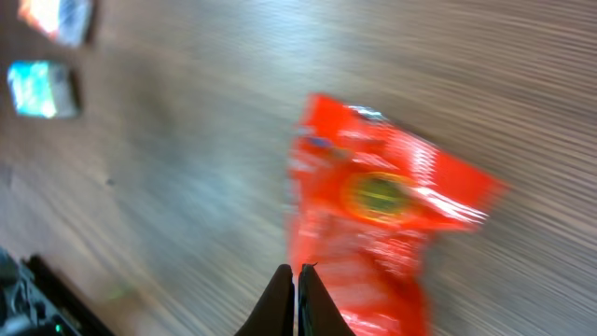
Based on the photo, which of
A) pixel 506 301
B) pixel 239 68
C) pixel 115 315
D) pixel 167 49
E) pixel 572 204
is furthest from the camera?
pixel 115 315

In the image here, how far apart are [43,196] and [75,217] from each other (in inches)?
3.09

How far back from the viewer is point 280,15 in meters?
0.193

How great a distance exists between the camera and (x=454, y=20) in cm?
14.9

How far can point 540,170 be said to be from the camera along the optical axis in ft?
0.472

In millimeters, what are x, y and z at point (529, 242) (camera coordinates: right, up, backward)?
(118, -38, -151)

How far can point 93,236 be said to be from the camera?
363 millimetres

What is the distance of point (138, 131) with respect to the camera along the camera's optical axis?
0.283 m

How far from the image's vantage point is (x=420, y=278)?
0.596 ft

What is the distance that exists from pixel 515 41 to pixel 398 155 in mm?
74

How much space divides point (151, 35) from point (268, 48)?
0.119m

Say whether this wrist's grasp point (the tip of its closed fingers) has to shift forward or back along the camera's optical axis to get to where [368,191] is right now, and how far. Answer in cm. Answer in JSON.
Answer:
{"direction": "forward", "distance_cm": 8.0}

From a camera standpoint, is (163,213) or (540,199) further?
(163,213)

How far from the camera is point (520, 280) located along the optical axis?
15.6 centimetres

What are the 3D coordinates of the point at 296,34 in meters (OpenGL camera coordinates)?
(0.000, 0.084, -0.190)

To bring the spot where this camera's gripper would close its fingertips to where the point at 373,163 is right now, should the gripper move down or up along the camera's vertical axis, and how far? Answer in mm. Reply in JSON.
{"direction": "up", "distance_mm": 37}

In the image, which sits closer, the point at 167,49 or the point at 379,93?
the point at 379,93

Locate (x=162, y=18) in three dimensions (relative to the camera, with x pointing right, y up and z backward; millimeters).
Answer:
(-107, 120, -242)

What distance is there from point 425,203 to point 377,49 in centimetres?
8.9

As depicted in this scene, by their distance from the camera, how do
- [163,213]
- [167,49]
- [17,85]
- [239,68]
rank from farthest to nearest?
[17,85]
[163,213]
[167,49]
[239,68]

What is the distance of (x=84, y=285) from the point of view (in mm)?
400

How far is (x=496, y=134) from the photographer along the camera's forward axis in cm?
15.0

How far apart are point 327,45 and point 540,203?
14.0 centimetres

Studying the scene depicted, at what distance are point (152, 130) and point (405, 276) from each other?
238mm

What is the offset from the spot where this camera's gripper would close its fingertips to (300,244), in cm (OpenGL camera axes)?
(0.4, -1.7, -11.0)

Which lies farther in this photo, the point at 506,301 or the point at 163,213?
the point at 163,213

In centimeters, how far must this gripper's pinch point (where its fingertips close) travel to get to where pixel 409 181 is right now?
9.9
